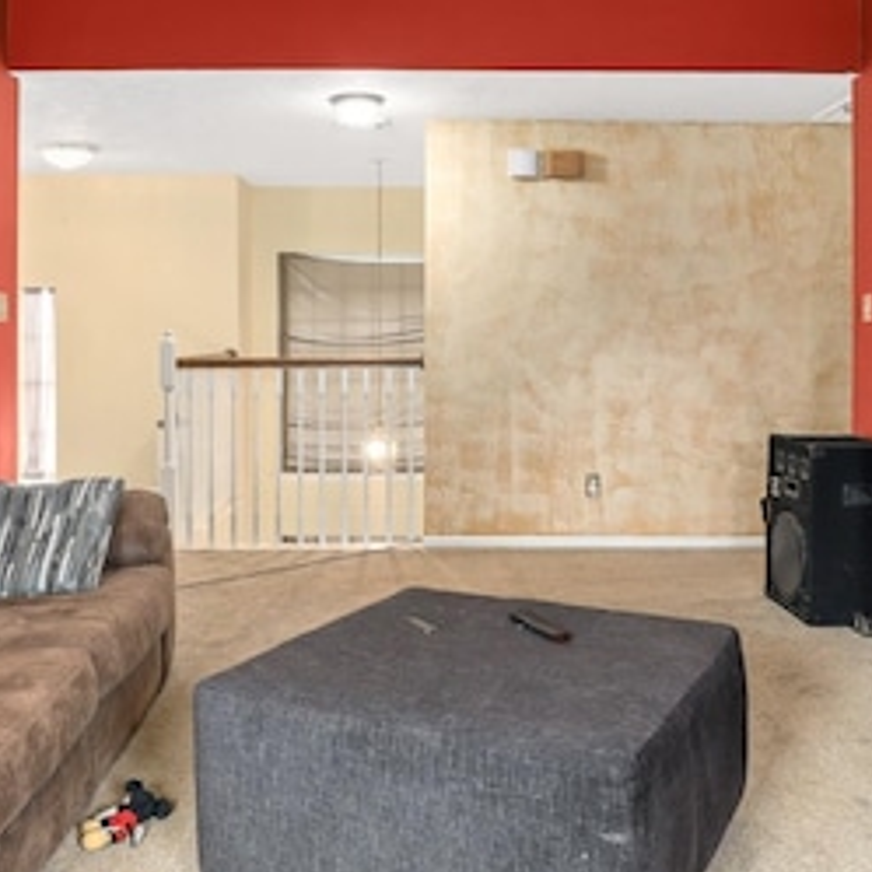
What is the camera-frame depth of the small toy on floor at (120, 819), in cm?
222.3
